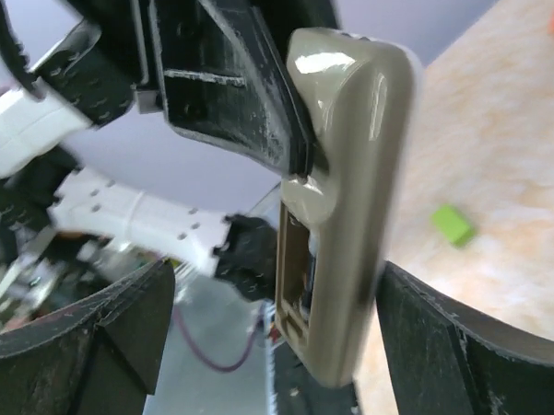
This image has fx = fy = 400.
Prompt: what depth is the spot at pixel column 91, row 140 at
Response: 28.1 inches.

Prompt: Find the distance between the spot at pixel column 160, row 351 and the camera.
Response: 5.2 inches.

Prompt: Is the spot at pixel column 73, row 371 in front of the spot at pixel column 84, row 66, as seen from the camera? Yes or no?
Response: Yes.

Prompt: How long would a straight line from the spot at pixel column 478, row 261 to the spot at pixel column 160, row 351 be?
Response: 13.2 inches.

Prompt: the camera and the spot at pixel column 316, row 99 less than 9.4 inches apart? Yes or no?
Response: Yes.

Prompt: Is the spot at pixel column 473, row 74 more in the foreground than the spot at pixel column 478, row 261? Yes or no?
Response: No.

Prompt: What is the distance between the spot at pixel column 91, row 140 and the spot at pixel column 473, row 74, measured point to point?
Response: 24.5 inches.

